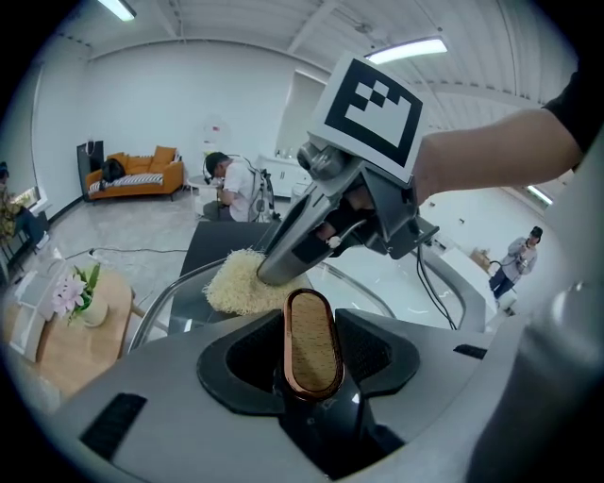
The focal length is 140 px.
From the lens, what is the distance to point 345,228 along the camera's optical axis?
0.384 feet

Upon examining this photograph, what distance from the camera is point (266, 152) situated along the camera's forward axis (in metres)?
2.374

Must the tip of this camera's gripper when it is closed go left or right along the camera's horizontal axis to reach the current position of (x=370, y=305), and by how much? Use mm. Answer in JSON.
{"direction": "right", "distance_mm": 88}

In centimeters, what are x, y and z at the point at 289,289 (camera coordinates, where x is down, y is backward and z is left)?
(5.0, -14.2, 1.8)

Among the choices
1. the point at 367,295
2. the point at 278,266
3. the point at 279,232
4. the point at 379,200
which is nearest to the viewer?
the point at 379,200

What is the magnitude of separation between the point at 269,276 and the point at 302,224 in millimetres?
61

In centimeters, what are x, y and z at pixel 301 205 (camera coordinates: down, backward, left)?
(-3.8, -15.2, 0.5)

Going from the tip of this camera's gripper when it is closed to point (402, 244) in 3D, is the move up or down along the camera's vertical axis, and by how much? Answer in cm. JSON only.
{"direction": "up", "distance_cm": 4.9}

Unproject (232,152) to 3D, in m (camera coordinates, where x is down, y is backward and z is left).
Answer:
(-1.553, -2.112, 1.298)

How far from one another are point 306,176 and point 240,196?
174.0cm

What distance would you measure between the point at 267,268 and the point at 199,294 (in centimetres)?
9.8

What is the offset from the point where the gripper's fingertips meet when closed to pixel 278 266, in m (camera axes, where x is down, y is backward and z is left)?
(-0.030, -0.016, 0.033)

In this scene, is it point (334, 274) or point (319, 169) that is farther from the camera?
point (334, 274)

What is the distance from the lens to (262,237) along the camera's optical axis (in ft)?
0.896

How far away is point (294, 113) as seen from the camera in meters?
2.152

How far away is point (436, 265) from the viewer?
0.418 metres

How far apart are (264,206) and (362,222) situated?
3.816 feet

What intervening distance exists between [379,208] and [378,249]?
45 mm

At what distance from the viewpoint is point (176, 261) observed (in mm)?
962

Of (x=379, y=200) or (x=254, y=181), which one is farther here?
(x=254, y=181)

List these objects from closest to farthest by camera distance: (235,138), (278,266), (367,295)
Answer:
1. (278,266)
2. (367,295)
3. (235,138)

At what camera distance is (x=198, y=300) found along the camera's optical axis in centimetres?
13.5

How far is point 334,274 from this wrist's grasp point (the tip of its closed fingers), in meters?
0.124

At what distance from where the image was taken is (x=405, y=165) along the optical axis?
8.9 cm

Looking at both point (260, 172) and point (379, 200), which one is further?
point (260, 172)

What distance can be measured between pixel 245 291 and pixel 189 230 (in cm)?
170.9

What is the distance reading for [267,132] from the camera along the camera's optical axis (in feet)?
7.099
